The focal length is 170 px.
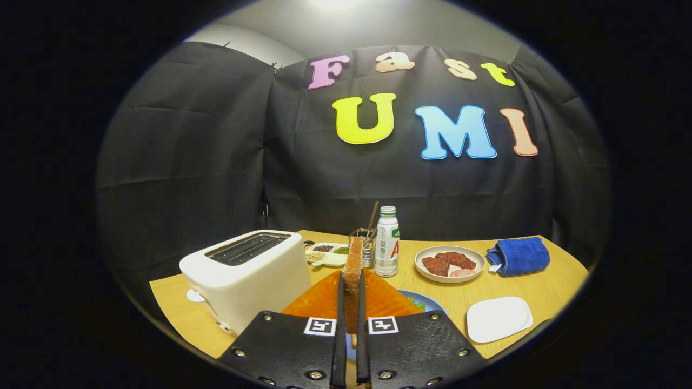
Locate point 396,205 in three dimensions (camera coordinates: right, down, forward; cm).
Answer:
(19.1, 4.0, 71.7)

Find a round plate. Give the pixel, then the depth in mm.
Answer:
(450,265), 390 mm

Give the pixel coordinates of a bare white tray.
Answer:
(498, 318)

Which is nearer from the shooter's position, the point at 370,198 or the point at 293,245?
the point at 293,245

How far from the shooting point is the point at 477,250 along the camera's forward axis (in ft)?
1.438

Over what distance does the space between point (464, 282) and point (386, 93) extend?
35.88 inches

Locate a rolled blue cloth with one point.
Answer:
(519,256)

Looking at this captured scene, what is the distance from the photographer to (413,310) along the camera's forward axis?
0.233 feet

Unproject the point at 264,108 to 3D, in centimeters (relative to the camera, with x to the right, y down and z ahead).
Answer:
(-53.6, -62.9, 83.5)

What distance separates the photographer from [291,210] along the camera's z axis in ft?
2.944

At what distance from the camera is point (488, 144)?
53.1 cm

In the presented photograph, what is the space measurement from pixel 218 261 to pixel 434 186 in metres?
0.734

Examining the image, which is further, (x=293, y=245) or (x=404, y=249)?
(x=404, y=249)

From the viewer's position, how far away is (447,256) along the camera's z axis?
435 mm

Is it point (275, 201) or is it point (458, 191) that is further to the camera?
point (275, 201)

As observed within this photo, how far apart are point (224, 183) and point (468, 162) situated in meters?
1.111

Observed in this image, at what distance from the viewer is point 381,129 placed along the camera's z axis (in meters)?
0.716

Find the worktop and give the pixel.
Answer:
[546, 289]

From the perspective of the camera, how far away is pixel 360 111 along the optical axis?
742 millimetres

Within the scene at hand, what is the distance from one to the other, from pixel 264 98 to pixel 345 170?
0.770 meters

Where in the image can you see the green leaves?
(419, 305)

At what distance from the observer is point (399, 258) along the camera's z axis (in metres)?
0.507

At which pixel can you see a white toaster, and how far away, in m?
(246, 275), 0.154 m
